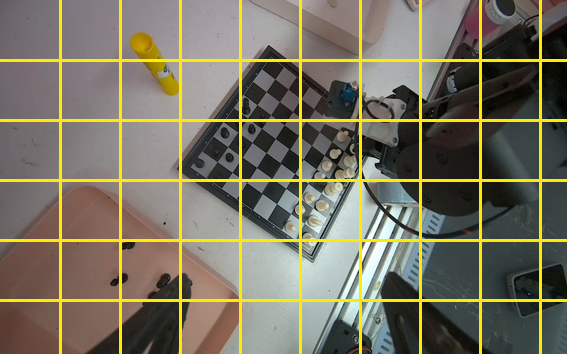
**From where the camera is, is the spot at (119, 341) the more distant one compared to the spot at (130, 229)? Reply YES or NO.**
NO

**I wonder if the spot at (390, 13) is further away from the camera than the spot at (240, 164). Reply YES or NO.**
YES

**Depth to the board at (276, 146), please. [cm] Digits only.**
32.6

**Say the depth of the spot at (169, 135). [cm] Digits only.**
31.7

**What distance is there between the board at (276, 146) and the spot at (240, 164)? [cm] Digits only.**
6.4

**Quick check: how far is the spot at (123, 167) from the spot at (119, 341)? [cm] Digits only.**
31.2

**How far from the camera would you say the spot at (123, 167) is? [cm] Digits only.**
29.9

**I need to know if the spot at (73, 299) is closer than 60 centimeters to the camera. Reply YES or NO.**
YES

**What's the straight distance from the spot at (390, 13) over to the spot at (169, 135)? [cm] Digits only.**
50.5

